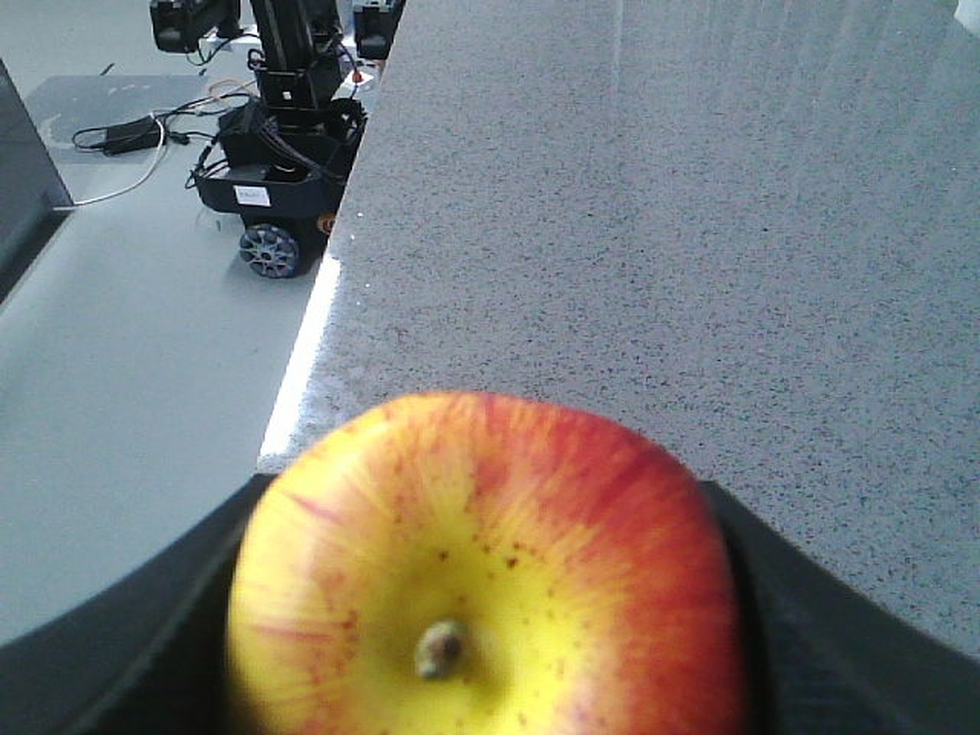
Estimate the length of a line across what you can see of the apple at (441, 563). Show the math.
True size ≈ 5.7 cm
Endpoints: (238, 563), (728, 563)
Size in the image = 728 − 238 = 490 px
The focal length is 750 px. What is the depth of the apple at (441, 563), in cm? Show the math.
Distance from the camera = focal length × true size / size in the image = 750 × 5.7 / 490 = 8.7 cm
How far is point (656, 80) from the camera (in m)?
0.827
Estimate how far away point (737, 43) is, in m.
0.883
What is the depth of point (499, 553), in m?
0.087
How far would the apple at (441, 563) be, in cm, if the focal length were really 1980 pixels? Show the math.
Distance from the camera = focal length × true size / size in the image = 1980 × 5.7 / 490 = 23.0 cm
